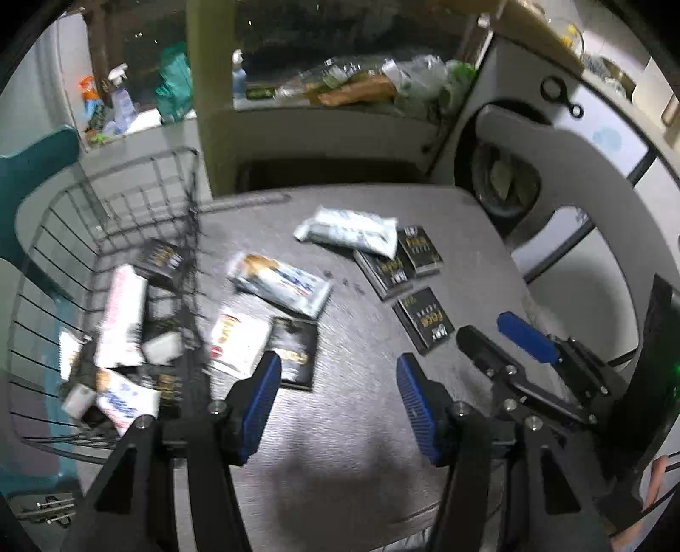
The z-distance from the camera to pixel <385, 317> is 0.289 m.
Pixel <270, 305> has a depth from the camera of 0.275 m.
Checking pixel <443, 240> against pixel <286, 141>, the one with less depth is pixel <443, 240>.
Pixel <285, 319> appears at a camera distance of 0.248 m.
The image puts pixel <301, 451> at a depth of 0.210 m.
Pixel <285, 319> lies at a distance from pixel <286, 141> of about 0.748 m.
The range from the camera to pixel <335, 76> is 0.680 m.
